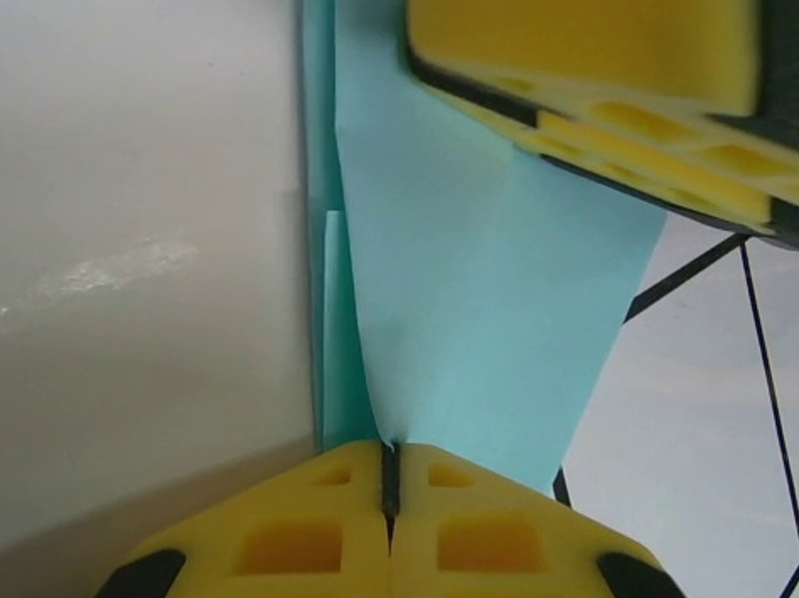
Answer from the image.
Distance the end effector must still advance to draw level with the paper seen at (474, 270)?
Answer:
About 0.030m along the axis.
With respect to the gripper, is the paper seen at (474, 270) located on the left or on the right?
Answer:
From what I can see, right.
